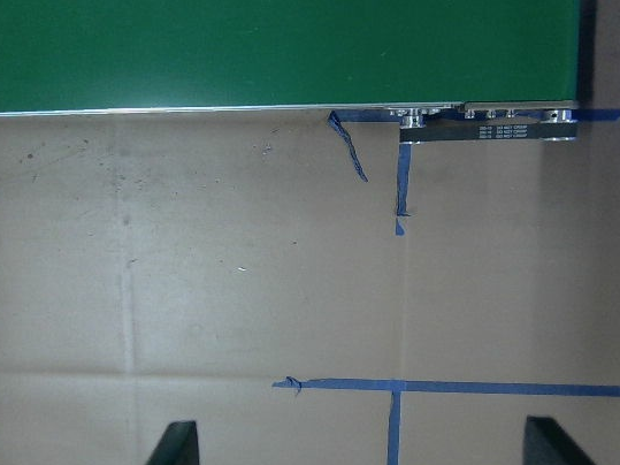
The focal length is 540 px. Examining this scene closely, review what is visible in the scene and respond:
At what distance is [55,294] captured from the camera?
49.7 centimetres

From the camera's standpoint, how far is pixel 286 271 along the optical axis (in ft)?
1.57

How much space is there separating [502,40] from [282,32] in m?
0.15

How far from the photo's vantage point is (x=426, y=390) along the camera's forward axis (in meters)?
0.48

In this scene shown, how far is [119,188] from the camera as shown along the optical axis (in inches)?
18.86

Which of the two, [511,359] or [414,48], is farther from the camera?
[511,359]

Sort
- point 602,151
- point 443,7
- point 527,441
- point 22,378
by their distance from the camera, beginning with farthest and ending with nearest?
point 22,378 → point 602,151 → point 443,7 → point 527,441

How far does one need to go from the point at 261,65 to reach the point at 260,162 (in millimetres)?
100

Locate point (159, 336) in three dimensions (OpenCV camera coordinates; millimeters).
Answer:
(-139, 96, 496)

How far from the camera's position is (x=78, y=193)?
482 millimetres

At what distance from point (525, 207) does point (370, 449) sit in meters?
0.26

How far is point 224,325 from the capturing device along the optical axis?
0.49 metres

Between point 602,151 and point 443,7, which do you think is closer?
point 443,7

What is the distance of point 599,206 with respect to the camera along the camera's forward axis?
0.45 metres

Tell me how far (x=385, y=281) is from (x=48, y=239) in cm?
30.7

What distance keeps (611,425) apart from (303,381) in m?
0.28

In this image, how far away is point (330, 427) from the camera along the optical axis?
0.49 metres

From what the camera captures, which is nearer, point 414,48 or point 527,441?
point 527,441

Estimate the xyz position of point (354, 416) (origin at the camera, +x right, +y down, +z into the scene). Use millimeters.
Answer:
(41, 170, 492)

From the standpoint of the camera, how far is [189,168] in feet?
1.55

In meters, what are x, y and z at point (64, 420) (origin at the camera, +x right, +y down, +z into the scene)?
(-0.235, 0.181, 0.515)

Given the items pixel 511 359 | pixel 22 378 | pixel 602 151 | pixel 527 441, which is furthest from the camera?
pixel 22 378

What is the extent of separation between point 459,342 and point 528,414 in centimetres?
9.3
